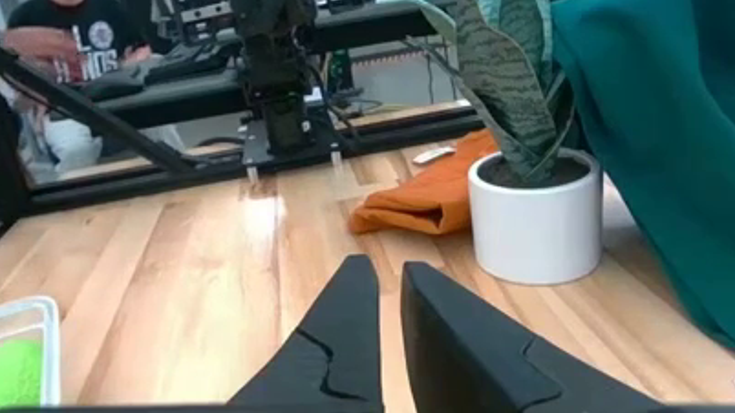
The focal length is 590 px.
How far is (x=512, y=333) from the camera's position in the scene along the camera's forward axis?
79 mm

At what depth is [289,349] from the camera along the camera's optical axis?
0.069 m

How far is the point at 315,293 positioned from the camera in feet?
1.567

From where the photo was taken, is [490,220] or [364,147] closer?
[490,220]

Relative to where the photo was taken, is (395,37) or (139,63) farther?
(139,63)

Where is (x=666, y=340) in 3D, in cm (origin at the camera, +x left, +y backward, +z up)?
(-18.1, -37.7, -8.1)

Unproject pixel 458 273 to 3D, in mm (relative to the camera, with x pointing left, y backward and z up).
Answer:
(-70, -477, -52)

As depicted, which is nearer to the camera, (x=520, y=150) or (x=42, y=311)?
(x=42, y=311)

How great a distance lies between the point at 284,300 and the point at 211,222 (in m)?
0.210

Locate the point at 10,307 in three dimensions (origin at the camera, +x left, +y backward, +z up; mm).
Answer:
(233, -368, -66)

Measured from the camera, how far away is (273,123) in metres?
0.747

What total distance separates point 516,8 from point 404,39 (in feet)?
2.368

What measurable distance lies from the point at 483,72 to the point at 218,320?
0.886 ft

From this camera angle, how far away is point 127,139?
28.46 inches

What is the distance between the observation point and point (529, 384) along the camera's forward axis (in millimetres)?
64

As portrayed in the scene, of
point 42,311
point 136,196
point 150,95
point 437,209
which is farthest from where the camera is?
point 150,95

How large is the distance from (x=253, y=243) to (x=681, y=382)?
0.373 metres

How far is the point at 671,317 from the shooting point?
0.397 metres

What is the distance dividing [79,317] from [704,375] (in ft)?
1.490

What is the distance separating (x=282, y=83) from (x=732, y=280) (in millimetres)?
504

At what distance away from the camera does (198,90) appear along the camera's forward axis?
41.40 inches

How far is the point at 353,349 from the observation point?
7.0 centimetres

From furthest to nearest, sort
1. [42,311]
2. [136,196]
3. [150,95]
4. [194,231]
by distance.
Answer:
[150,95] → [136,196] → [194,231] → [42,311]
